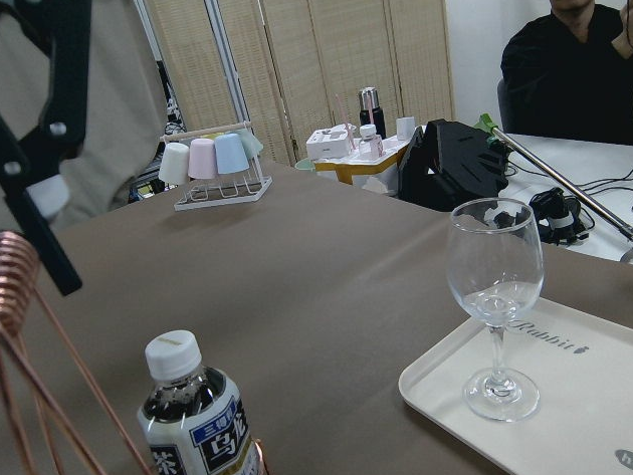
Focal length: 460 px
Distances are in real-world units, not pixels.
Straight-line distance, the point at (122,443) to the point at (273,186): 30.3 inches.
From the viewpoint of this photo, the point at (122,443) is 20.0 inches away.
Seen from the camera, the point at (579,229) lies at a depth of 32.8 inches.
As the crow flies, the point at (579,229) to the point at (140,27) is 65.7 inches.
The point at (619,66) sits 50.5 inches from the camera.
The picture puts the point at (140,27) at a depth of 69.4 inches.
